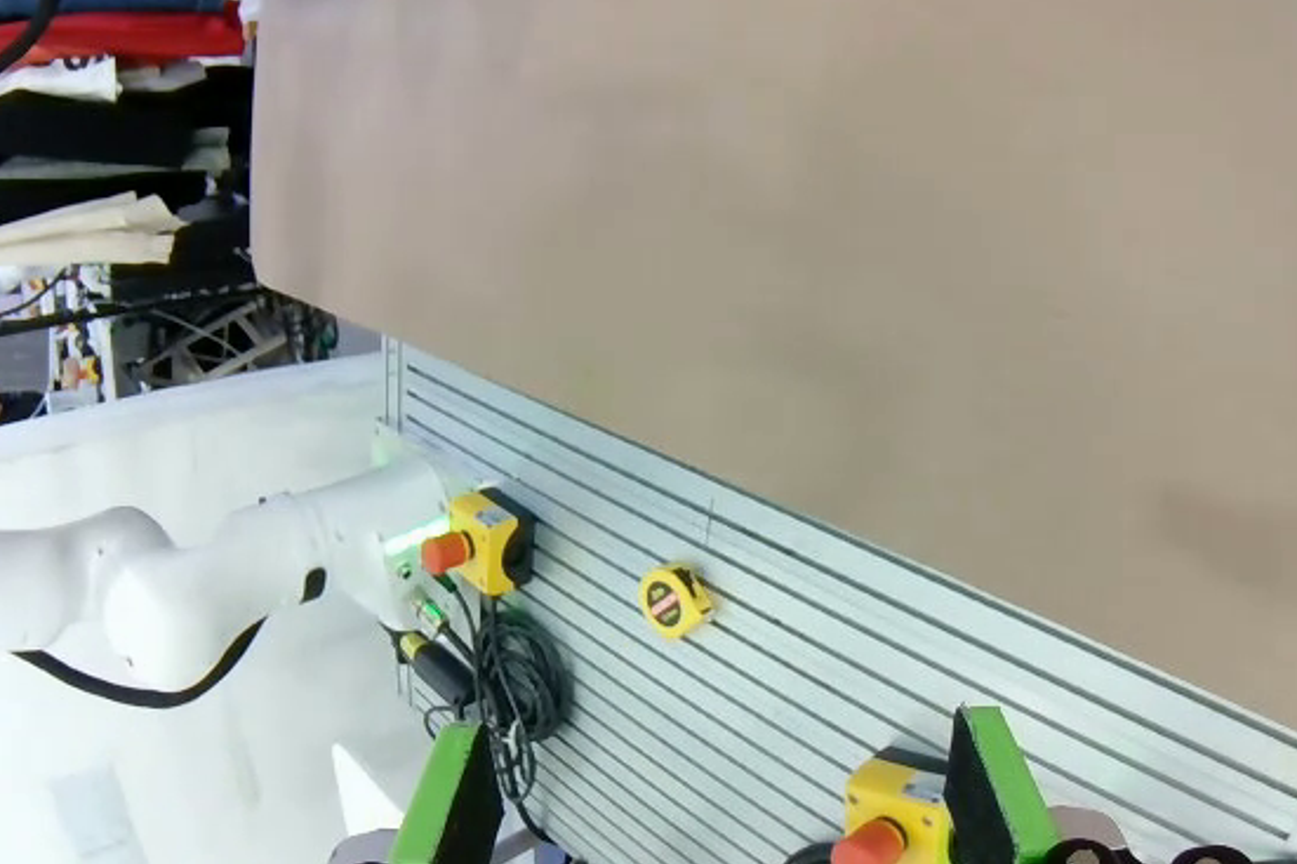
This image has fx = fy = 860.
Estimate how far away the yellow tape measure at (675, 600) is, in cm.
69.9
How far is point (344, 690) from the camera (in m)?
2.065
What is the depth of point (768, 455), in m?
0.434
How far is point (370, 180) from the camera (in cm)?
63.9
